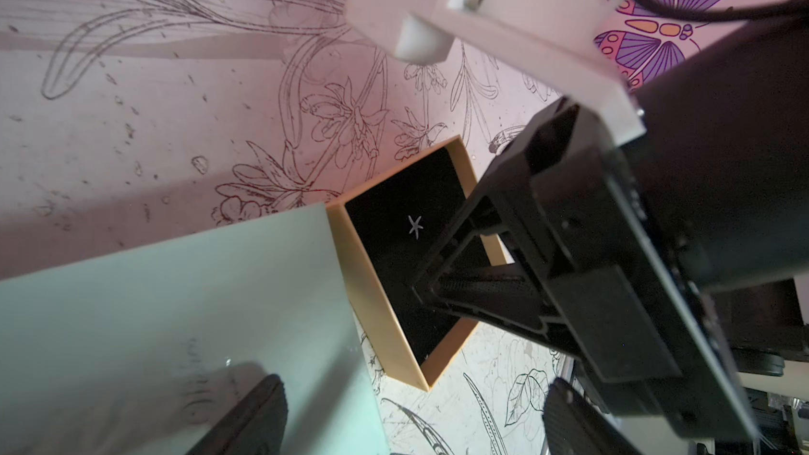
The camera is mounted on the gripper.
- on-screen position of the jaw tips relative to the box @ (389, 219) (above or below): below
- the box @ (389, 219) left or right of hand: left
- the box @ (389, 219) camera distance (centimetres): 15.7
